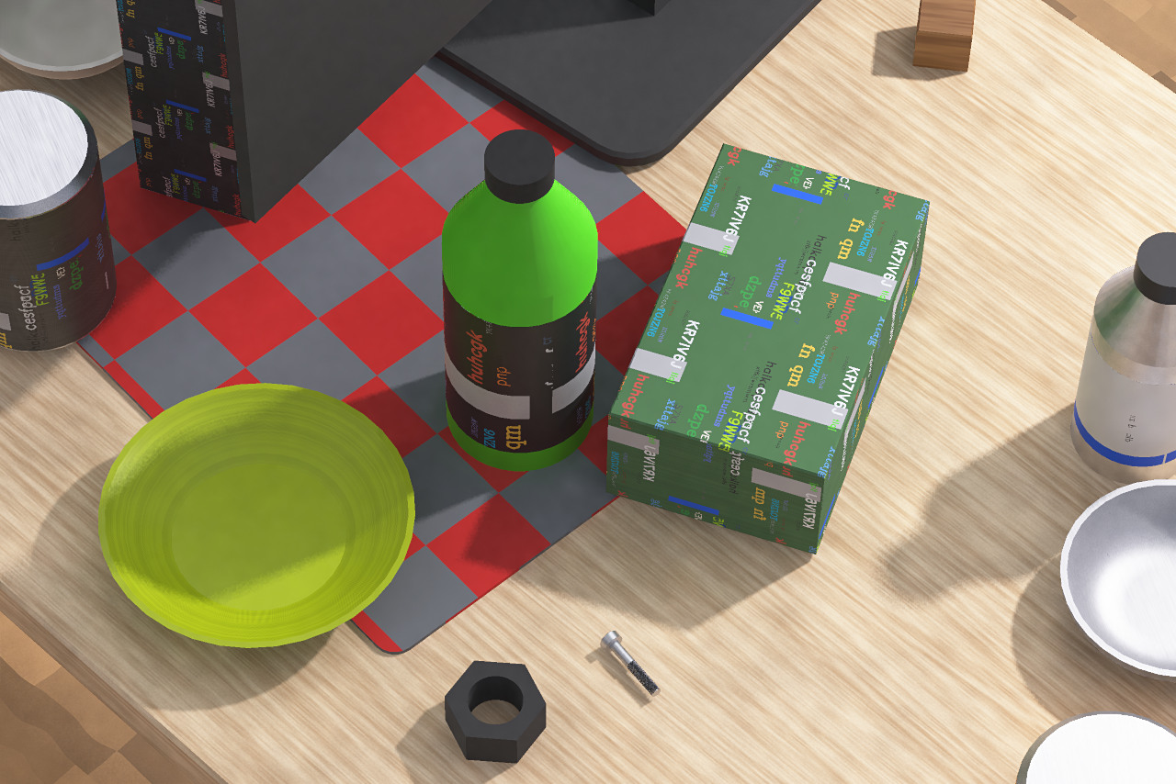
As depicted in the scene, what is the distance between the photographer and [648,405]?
68.75 inches

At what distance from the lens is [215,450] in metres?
1.79

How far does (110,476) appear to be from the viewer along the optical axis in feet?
5.80

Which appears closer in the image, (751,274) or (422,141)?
(751,274)

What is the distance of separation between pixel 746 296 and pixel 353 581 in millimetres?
219

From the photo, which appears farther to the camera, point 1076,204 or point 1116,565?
point 1076,204

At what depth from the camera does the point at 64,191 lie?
1754 millimetres

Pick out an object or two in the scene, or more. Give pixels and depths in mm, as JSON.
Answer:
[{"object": "nut", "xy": [491, 688], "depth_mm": 1726}, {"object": "bolt", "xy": [628, 661], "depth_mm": 1739}]

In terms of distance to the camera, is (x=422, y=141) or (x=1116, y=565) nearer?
(x=1116, y=565)

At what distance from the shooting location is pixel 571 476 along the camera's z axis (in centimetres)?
180.1

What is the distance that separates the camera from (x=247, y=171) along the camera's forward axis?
174.2 cm

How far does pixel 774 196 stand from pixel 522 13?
0.20 metres

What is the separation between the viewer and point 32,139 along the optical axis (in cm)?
176.9

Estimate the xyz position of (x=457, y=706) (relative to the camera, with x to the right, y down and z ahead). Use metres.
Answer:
(-0.057, 0.136, 1.709)

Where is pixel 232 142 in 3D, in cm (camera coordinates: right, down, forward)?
(-16.5, -11.6, 183.6)

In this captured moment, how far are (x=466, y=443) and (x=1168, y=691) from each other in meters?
0.34

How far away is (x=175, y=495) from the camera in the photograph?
5.854 ft

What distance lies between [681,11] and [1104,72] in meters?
0.21
